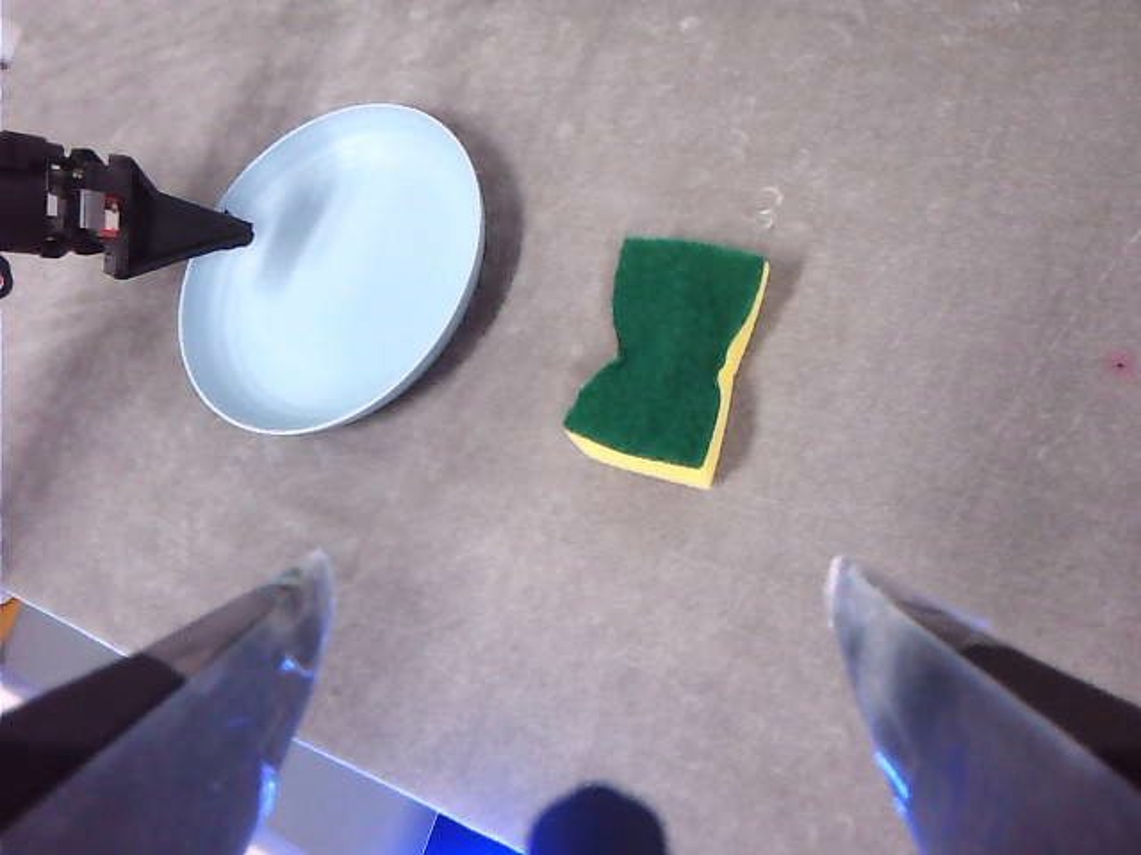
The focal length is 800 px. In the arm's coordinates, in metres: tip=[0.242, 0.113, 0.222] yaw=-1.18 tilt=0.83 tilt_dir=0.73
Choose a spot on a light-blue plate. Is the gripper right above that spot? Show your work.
Light-blue plate: pixel (307, 325)
Spot straight below the gripper: (762, 691)
Gap right in the image ≈ -0.240 m
Gap up in the image ≈ 0.203 m
Image right, in the arm's axes = (cos(yaw), sin(yaw)) = (cos(-1.18), sin(-1.18)) = (0.381, -0.925)
Image up, in the arm's axes = (-sin(yaw), cos(yaw)) = (0.925, 0.381)
Move = gap right · image right + gap up · image up = -0.240 · (0.381, -0.925) + 0.203 · (0.925, 0.381) = (0.096, 0.299) m
Target = tip + move = (0.242, 0.113) + (0.096, 0.299) = (0.338, 0.412) m
Length of the move = √(0.096² + 0.299²) = 0.314 m
Lined up (within 0.02 m)? 0.314 ≥ 0.02, so no
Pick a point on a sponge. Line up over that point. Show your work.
Sponge: pixel (651, 414)
Spot straight below the gripper: (762, 691)
Gap right in the image ≈ -0.032 m
Gap up in the image ≈ 0.107 m
Image right, in the arm's axes = (cos(yaw), sin(yaw)) = (cos(-1.18), sin(-1.18)) = (0.381, -0.925)
Image up, in the arm's axes = (-sin(yaw), cos(yaw)) = (0.925, 0.381)
Move = gap right · image right + gap up · image up = -0.032 · (0.381, -0.925) + 0.107 · (0.925, 0.381) = (0.087, 0.070) m
Target = tip + move = (0.242, 0.113) + (0.087, 0.070) = (0.329, 0.183) m
Length of the move = √(0.087² + 0.070²) = 0.112 m
Lined up before the move (within 0.02 m)? 0.112 ≥ 0.02, so no
